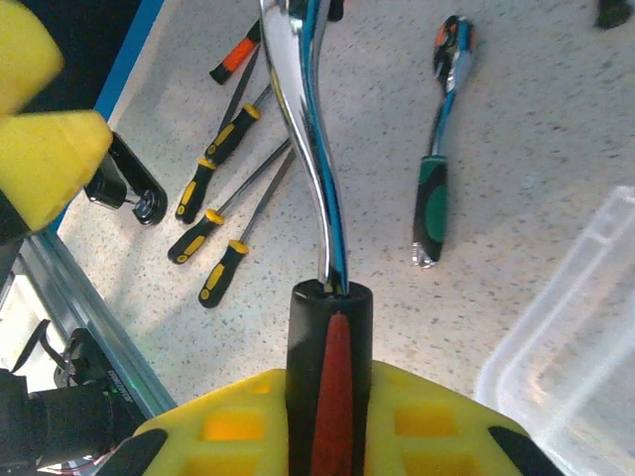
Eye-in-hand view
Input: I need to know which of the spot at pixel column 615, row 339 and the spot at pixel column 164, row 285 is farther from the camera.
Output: The spot at pixel column 164, row 285
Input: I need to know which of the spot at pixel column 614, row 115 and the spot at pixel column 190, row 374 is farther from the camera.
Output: The spot at pixel column 190, row 374
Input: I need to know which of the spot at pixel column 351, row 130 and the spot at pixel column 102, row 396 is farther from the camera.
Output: The spot at pixel column 102, row 396
